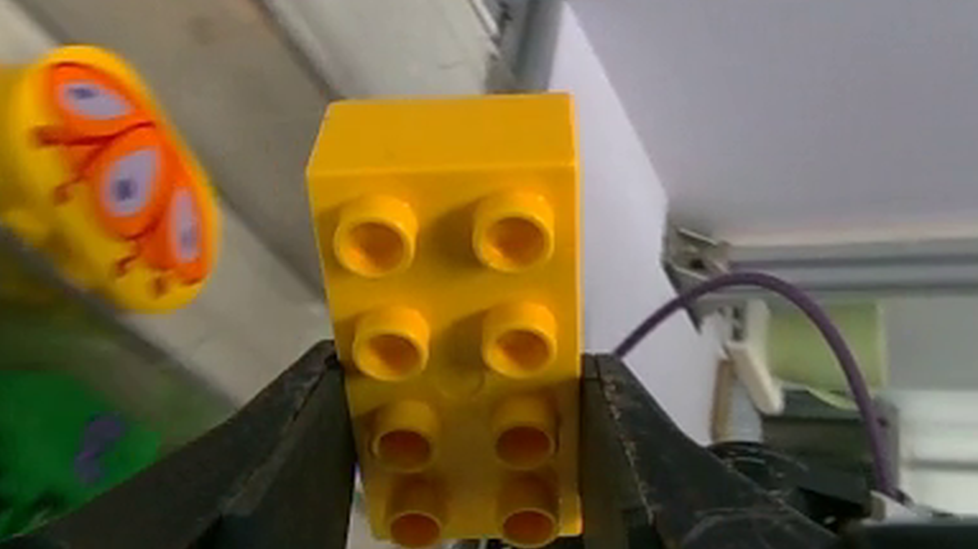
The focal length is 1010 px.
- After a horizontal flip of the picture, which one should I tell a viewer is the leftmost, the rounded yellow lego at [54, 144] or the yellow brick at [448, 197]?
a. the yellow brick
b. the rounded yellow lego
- a
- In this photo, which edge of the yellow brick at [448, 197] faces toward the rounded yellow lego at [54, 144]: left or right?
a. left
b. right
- a
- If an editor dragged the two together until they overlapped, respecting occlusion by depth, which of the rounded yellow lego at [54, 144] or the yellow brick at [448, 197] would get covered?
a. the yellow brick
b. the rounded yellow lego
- b
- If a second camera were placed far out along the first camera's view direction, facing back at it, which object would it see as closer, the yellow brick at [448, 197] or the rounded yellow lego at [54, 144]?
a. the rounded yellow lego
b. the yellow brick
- a
